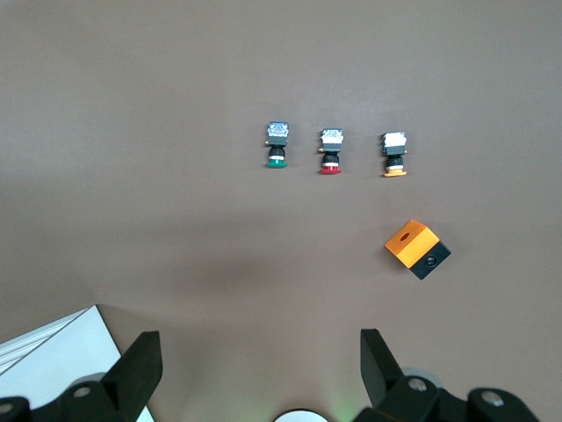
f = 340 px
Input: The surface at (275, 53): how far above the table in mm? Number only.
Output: 0
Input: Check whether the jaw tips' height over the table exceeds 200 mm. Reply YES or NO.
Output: YES.
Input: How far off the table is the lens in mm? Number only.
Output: 642
